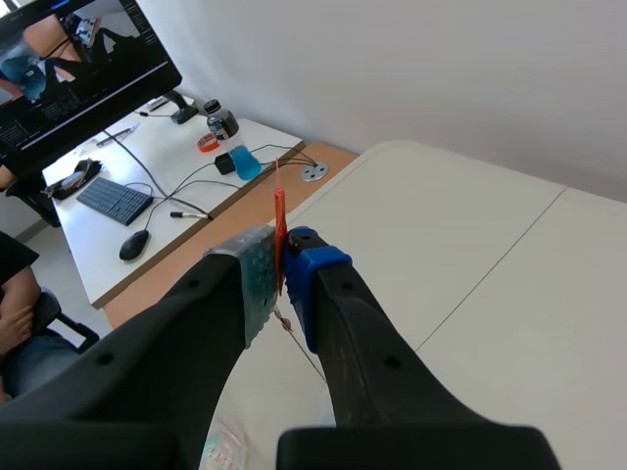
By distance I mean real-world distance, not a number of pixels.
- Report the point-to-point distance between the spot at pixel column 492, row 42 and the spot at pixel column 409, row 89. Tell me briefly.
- roughly 18.7 cm
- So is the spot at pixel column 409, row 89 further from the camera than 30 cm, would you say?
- yes
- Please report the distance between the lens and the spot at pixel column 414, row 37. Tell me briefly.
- About 60.0 cm from the camera.
